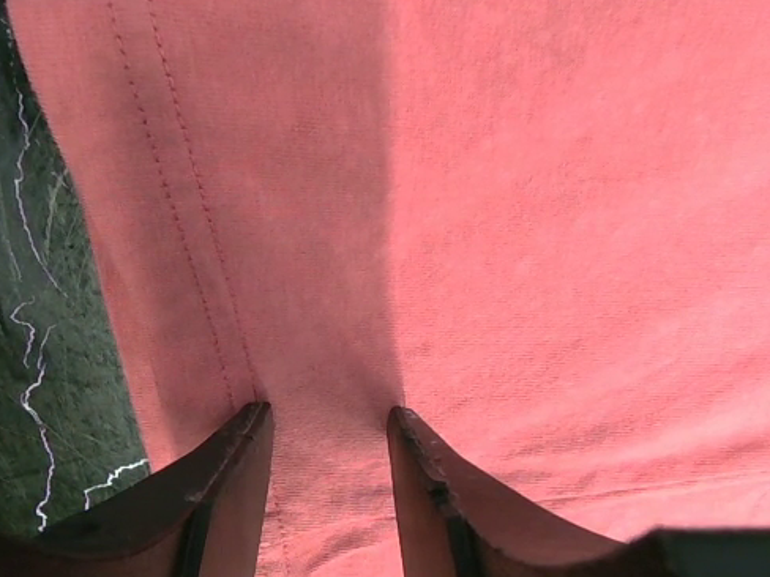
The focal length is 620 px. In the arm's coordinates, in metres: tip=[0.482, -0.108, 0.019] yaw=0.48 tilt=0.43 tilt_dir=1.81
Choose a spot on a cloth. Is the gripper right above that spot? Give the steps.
Cloth: pixel (508, 197)
Where the gripper would land: (324, 408)
Gap right in the picture ≈ 0.040 m
Gap up in the picture ≈ 0.053 m
Picture right, in the arm's axes = (cos(yaw), sin(yaw)) = (cos(0.48), sin(0.48)) = (0.887, 0.462)
Picture up, in the arm's axes = (-sin(yaw), cos(yaw)) = (-0.462, 0.887)
Move = gap right × picture right + gap up × picture up = 0.040 × (0.887, 0.462) + 0.053 × (-0.462, 0.887) = (0.011, 0.065) m
Goal = tip + move = (0.482, -0.108) + (0.011, 0.065) = (0.493, -0.043) m
Distance to move = √(0.011² + 0.065²) = 0.066 m
Lined up (within 0.02 m)? 0.066 ≥ 0.02, so no
